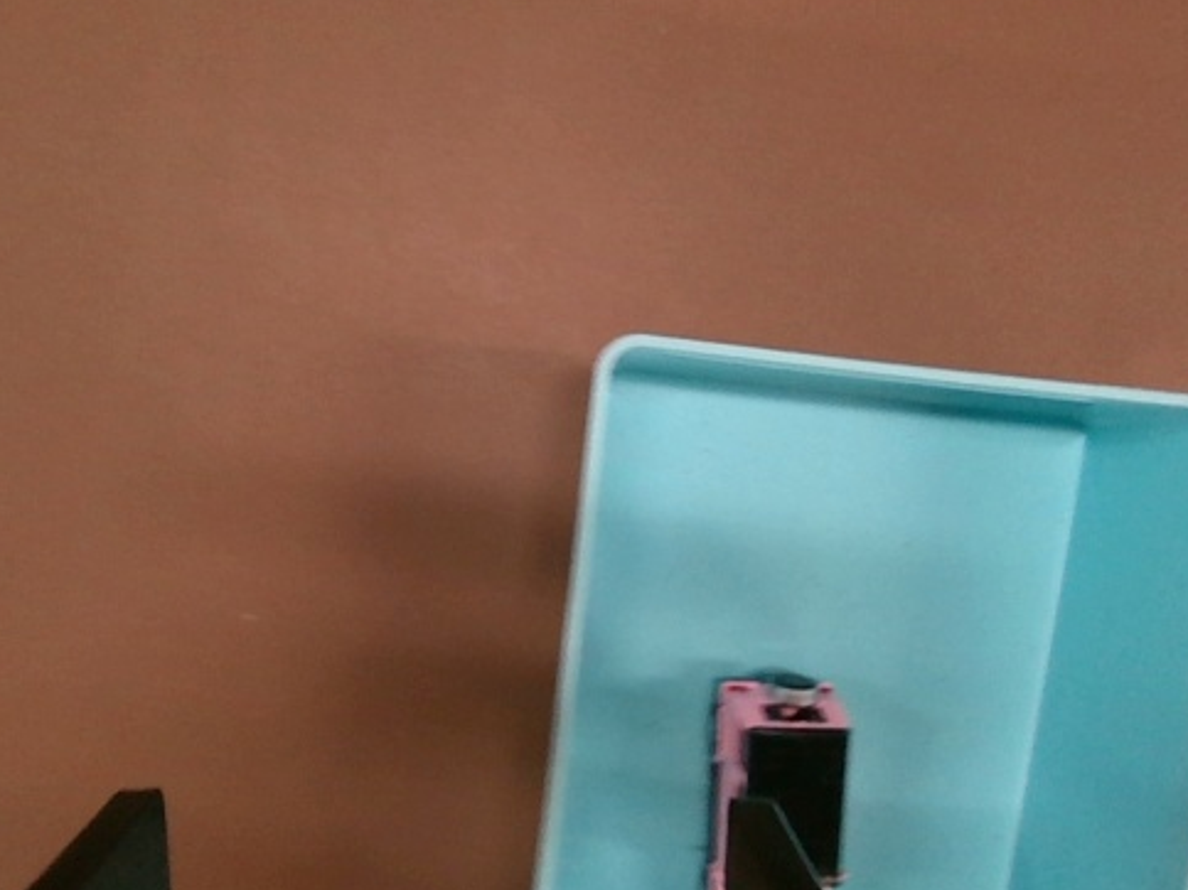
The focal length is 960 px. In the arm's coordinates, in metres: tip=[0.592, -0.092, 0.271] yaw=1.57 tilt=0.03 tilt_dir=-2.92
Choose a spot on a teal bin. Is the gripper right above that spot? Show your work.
Teal bin: at (1017, 564)
Spot straight below the gripper: (493, 558)
Gap right in the picture ≈ 0.239 m
Gap up in the picture ≈ -0.005 m
Picture right, in the arm's axes = (cos(yaw), sin(yaw)) = (cos(1.57), sin(1.57)) = (0.001, 1.000)
Picture up, in the arm's axes = (-sin(yaw), cos(yaw)) = (-1.000, 0.001)
Move = gap right × picture right + gap up × picture up = 0.239 × (0.001, 1.000) + (-0.005) × (-1.000, 0.001) = (0.005, 0.239) m
Target = tip + move = (0.592, -0.092) + (0.005, 0.239) = (0.597, 0.147) m
Distance to move = √(0.005² + 0.239²) = 0.239 m
Lined up (within 0.02 m)? 0.239 ≥ 0.02, so no
